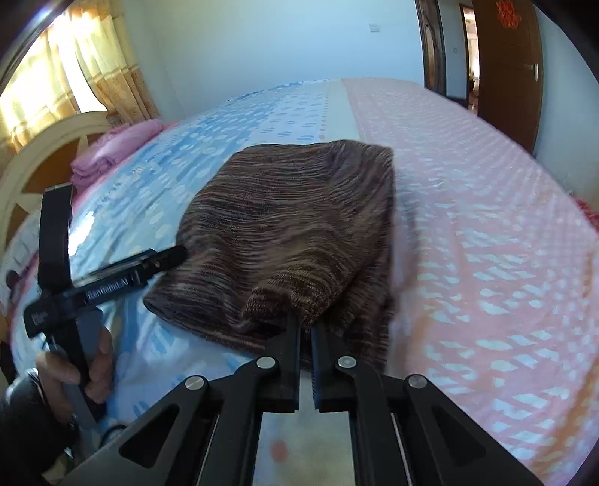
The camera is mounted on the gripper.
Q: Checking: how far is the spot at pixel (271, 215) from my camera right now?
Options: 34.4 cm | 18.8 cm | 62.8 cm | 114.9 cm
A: 18.8 cm
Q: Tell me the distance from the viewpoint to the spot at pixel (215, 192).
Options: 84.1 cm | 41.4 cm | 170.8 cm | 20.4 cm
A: 20.4 cm
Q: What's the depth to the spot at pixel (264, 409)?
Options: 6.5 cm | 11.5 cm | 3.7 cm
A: 6.5 cm
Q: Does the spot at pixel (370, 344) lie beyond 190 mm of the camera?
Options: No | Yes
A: No
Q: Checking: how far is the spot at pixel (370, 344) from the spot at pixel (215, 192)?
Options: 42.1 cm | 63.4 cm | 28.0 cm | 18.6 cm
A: 18.6 cm
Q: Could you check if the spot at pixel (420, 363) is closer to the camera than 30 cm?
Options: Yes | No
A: Yes
